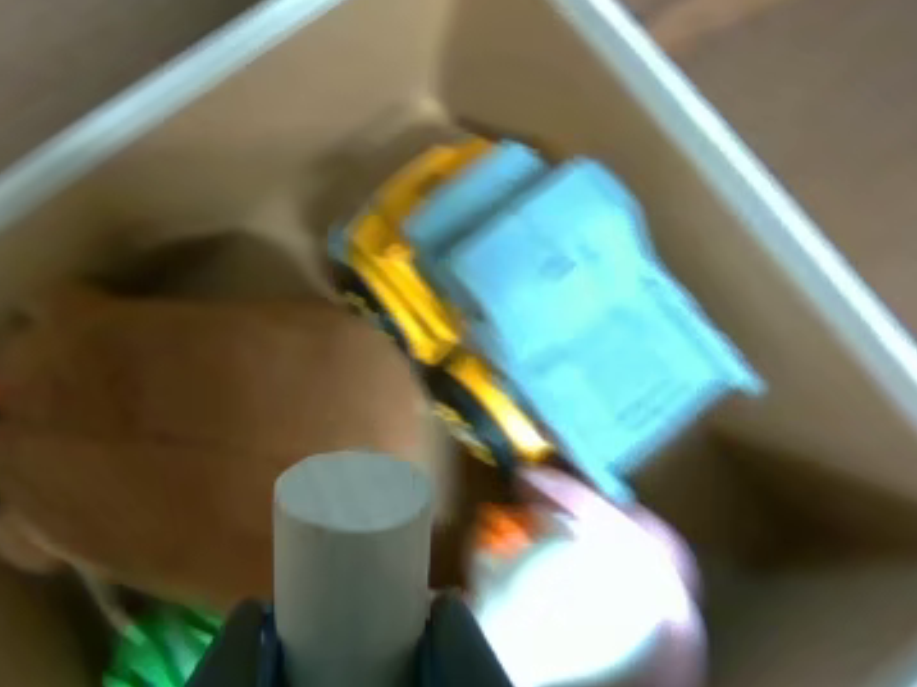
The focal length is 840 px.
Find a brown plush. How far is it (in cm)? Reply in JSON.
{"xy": [170, 396], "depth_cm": 17.9}
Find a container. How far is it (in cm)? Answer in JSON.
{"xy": [895, 554], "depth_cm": 20.1}
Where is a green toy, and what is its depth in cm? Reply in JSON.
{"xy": [165, 644], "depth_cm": 20.0}
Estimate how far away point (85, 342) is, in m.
0.19
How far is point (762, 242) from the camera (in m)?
0.17
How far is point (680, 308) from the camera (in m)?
0.19
